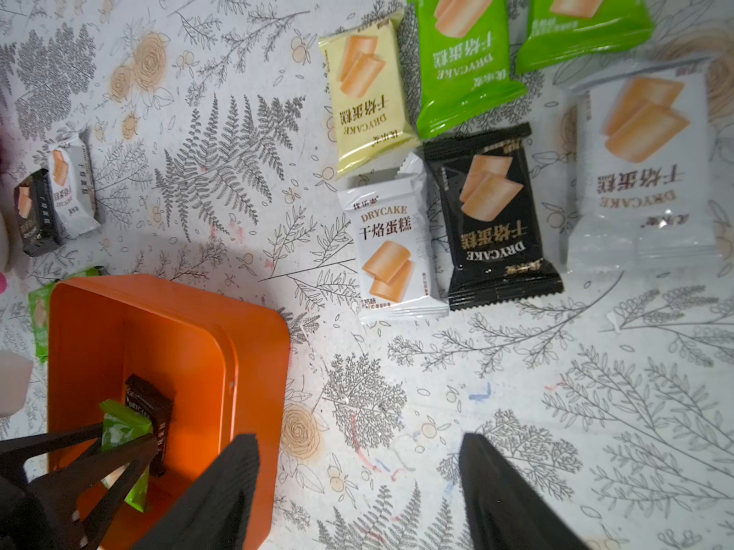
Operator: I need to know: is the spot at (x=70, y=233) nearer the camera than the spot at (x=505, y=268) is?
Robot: no
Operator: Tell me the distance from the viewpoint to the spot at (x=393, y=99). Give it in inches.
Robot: 6.9 in
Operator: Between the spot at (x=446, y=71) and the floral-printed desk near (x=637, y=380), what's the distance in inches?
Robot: 6.9 in
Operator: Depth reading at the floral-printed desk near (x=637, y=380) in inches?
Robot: 6.1 in
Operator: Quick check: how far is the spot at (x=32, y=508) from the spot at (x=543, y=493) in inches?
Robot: 11.6 in
